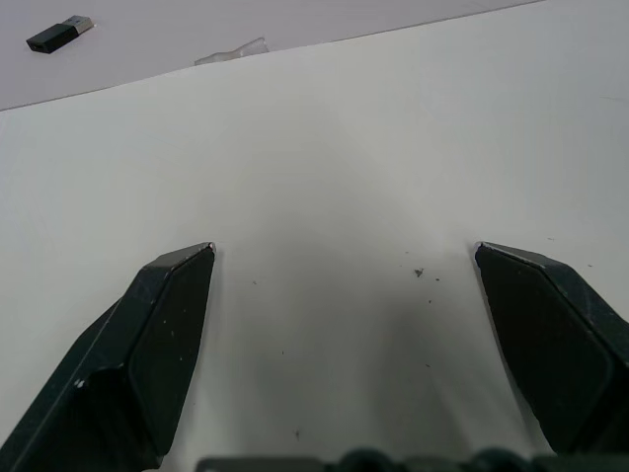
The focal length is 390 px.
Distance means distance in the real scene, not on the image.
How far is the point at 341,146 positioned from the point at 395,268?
0.053m

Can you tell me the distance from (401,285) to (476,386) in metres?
0.029

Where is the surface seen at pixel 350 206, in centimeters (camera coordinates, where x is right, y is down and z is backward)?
(1.0, -0.9, -11.5)

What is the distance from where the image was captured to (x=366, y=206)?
0.377ft

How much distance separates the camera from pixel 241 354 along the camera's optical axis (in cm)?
9.1

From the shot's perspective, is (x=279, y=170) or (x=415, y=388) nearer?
(x=415, y=388)

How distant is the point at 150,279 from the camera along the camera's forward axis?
0.236ft

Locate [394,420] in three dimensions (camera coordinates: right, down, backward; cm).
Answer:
(1.7, 3.9, -8.1)

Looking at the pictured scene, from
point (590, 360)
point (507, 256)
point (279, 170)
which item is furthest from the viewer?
point (279, 170)

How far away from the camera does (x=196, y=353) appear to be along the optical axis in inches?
3.34

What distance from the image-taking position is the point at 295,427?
0.081 metres

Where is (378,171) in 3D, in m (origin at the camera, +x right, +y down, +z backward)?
(0.022, -0.022, -0.132)

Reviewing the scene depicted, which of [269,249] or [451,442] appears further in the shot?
[269,249]

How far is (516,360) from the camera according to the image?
79 millimetres

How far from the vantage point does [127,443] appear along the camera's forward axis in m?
0.064

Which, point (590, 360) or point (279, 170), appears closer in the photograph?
point (590, 360)

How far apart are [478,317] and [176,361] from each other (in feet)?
0.230

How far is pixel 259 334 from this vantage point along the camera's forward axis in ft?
0.307

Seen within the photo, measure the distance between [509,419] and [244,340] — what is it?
0.200ft

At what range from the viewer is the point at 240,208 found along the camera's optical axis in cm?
11.6

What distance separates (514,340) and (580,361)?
1.7cm

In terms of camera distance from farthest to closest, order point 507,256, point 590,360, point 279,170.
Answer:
point 279,170
point 507,256
point 590,360
